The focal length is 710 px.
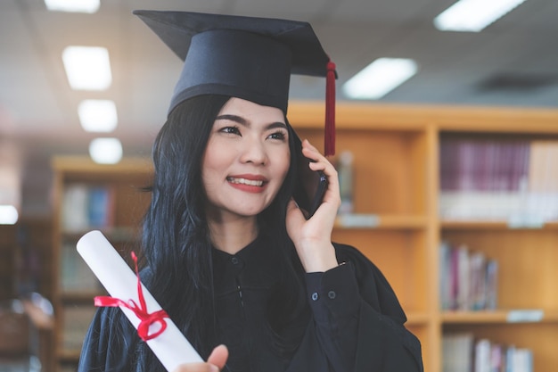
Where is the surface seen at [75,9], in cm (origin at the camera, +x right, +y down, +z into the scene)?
(-137, -119, 479)

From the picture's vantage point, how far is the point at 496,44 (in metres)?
5.62

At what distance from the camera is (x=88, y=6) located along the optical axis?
4.74 meters

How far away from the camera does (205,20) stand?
1424mm

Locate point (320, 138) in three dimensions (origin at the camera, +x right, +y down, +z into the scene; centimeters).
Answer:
(19, -22, 326)

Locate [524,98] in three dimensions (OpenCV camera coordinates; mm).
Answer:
(2562, -911, 7414)

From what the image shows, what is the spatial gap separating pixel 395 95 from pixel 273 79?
19.8ft

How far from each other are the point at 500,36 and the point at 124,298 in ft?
15.9

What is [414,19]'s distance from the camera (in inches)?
196

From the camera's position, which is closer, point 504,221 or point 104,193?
point 504,221

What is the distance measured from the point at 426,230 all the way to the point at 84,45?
3.47 metres

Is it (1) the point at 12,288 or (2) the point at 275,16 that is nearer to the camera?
(2) the point at 275,16

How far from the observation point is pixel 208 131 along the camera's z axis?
1.35 metres

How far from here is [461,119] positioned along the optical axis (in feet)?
10.9

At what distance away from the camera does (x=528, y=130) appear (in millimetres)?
3467

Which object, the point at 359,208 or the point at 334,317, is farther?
the point at 359,208

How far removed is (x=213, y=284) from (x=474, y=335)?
94.7 inches

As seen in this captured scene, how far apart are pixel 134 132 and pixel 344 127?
6.89m

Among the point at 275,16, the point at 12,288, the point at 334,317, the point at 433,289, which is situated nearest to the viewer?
the point at 334,317

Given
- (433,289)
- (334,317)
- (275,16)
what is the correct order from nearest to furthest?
(334,317) < (433,289) < (275,16)

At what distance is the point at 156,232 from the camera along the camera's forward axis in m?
1.44

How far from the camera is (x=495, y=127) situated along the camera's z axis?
338 cm

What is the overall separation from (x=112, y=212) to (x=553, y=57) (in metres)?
3.84
